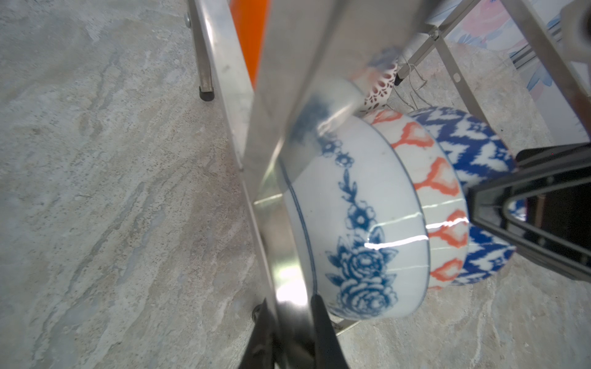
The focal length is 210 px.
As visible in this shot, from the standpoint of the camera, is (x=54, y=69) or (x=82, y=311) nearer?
(x=82, y=311)

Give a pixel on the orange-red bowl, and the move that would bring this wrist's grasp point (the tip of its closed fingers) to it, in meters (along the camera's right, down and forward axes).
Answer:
(428,178), offset (0.058, -0.055, -0.007)

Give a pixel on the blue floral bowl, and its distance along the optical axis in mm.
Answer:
[361,229], 81 mm

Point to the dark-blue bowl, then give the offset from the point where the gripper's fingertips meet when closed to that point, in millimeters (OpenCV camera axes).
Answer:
[473,153], offset (90, -67, 7)

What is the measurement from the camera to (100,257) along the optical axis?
170mm

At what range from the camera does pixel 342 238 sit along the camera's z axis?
0.270 feet

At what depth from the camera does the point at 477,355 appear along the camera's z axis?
0.25 m

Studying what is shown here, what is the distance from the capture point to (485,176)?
0.10 metres

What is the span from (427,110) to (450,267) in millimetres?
84

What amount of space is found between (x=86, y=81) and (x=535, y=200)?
1.161 ft

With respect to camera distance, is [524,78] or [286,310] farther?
[524,78]

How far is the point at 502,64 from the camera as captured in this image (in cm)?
50.9

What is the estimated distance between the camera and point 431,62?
412mm

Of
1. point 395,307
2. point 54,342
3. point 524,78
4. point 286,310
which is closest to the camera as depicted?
point 286,310

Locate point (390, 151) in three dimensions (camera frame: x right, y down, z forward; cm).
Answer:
(4.3, -1.5, 9.0)

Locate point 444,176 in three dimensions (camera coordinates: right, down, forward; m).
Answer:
(0.066, -0.005, 0.089)

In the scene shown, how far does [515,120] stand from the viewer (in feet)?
1.47

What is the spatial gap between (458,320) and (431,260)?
258 mm

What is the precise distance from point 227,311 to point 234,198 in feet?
0.32

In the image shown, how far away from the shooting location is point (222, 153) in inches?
8.93
